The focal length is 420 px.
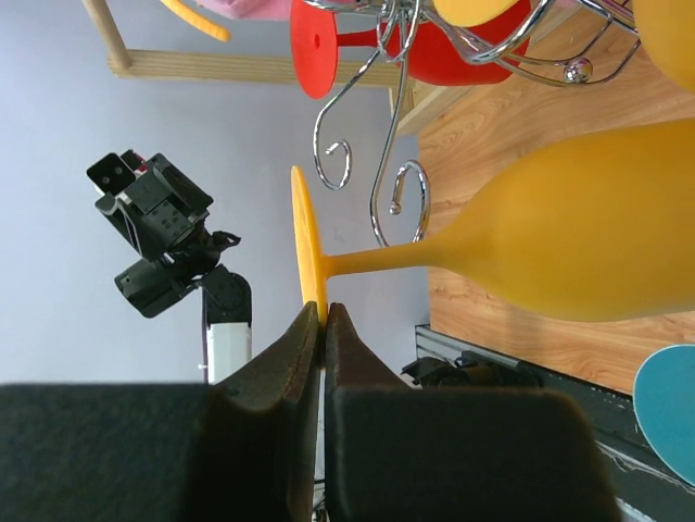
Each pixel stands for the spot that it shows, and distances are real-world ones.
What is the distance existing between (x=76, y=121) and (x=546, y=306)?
2.930ft

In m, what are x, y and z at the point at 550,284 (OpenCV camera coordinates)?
(0.070, 0.009, 0.144)

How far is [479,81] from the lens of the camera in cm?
36.9

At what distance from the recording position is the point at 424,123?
845 mm

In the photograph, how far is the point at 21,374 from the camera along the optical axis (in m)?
0.757

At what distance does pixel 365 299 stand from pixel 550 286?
80.6 cm

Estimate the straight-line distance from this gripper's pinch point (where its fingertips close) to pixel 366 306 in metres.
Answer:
0.804

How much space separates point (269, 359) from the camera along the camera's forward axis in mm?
94

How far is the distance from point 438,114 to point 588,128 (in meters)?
0.354

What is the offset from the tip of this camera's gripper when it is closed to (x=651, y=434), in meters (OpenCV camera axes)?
(0.198, 0.090, 0.112)

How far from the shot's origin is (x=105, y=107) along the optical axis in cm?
79.4

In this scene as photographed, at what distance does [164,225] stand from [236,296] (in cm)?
12.8

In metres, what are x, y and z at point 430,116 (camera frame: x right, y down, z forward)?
(0.167, -0.272, 0.814)

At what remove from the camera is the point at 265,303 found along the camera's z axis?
2.894 ft

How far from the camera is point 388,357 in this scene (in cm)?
96.1

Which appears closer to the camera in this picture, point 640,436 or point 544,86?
point 640,436

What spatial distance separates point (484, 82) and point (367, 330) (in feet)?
2.171

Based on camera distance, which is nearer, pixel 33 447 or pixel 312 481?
pixel 33 447

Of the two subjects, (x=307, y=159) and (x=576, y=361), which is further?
(x=307, y=159)

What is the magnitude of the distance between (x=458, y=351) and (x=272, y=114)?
0.609 meters

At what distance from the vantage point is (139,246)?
0.446 metres

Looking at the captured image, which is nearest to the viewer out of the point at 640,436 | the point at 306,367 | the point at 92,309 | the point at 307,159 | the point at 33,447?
the point at 33,447

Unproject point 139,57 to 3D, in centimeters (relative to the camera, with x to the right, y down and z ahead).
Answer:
(-35.8, -35.1, 73.1)

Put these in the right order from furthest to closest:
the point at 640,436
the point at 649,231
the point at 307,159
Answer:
the point at 307,159
the point at 640,436
the point at 649,231

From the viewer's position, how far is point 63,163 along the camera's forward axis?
2.538 ft

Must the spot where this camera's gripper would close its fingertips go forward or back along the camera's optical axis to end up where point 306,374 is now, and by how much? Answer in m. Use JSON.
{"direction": "back", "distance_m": 0.061}

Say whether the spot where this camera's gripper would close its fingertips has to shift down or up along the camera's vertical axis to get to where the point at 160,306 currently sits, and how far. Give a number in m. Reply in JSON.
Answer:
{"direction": "down", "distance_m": 0.039}
